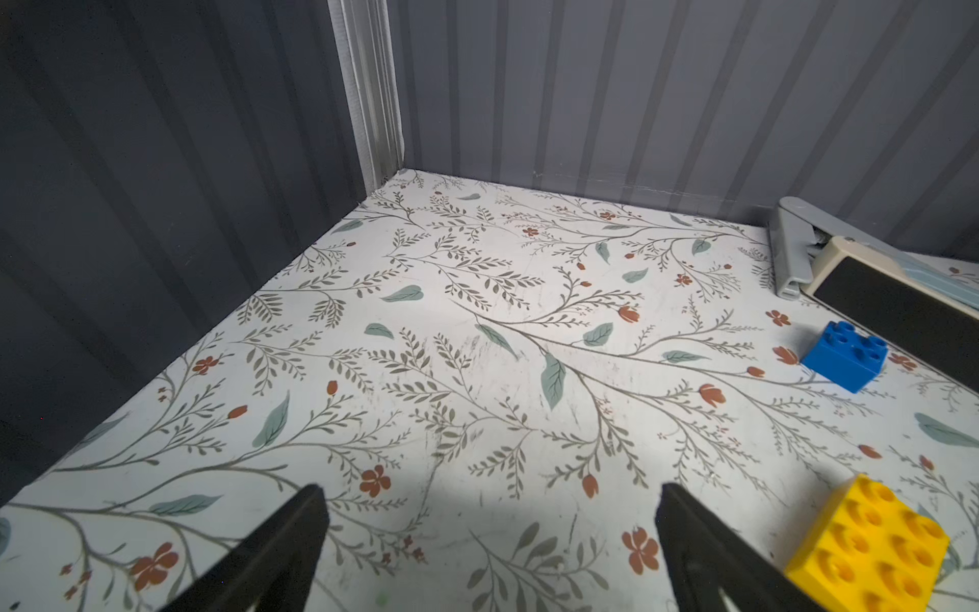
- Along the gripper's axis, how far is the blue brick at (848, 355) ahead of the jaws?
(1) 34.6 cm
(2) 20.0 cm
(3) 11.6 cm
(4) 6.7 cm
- 3
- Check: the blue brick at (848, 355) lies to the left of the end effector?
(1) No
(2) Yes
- 1
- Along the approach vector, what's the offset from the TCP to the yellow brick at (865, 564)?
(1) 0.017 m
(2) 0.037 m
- 1
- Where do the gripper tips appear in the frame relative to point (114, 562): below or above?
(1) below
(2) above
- 2
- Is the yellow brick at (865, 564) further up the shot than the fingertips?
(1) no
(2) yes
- 1
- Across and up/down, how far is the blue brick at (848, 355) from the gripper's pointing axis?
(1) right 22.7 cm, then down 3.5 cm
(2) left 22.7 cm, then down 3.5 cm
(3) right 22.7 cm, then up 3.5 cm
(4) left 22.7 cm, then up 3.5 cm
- 1
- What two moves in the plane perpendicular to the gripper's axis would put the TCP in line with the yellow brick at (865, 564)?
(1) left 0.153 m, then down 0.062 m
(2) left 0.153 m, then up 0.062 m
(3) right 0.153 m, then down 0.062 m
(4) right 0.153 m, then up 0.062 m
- 3
